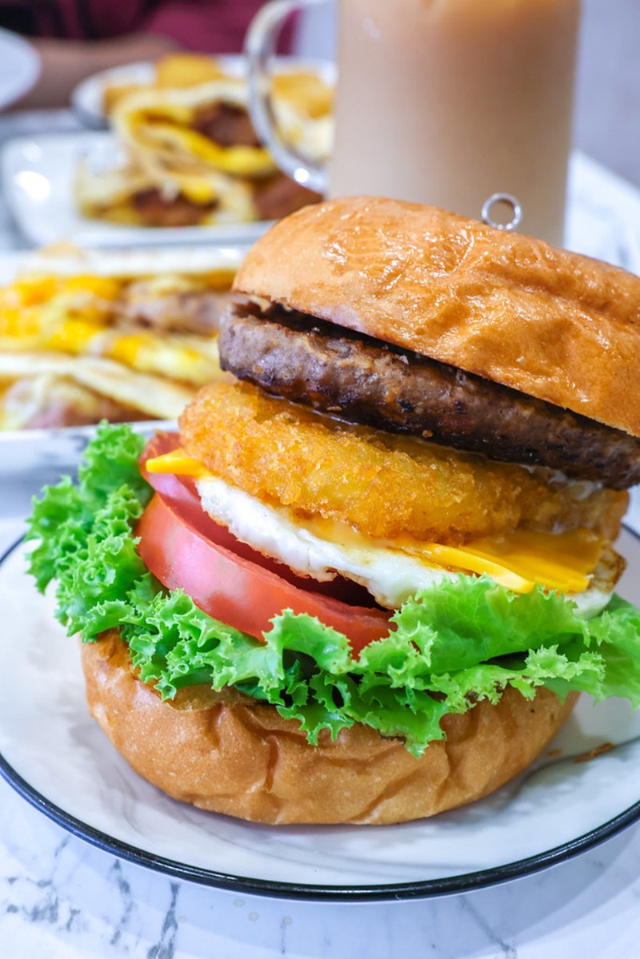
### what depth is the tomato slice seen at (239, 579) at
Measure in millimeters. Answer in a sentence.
From where the picture was taken, the tomato slice seen at (239, 579) is about 317 mm away.

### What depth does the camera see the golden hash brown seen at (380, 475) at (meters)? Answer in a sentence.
The camera sees the golden hash brown seen at (380, 475) at a depth of 0.319 m.

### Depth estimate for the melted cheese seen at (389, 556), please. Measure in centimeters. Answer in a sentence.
The distance from the camera to the melted cheese seen at (389, 556) is 32.0 cm.

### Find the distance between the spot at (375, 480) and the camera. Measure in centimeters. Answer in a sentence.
The spot at (375, 480) has a depth from the camera of 31.8 cm.

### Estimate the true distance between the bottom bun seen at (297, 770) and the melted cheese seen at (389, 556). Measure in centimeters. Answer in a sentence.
Measured in 3D, the distance from the bottom bun seen at (297, 770) to the melted cheese seen at (389, 556) is 4.9 cm.

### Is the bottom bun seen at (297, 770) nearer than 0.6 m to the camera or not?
Yes.

